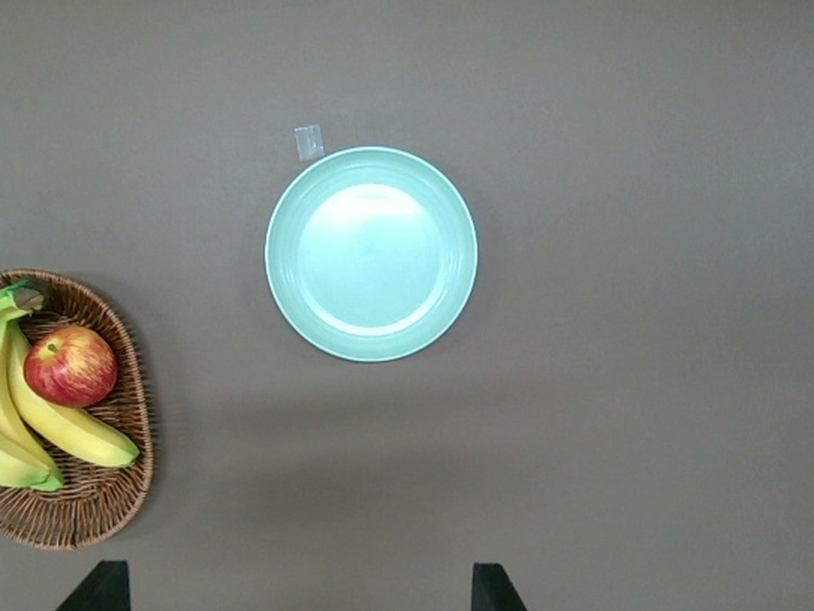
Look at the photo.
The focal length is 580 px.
- With a forward move of 66cm, do the fingertips end up beyond where they'd be level with the mint-green plate at 370,240? Reply YES or NO.
= YES
- Along the horizontal axis, is the mint-green plate at 370,240 to the left of the gripper? Reply YES or NO.
= NO
- Is the straight-line separation between the red-yellow apple and the gripper's fingertips more than 100cm? Reply YES or NO.
= NO
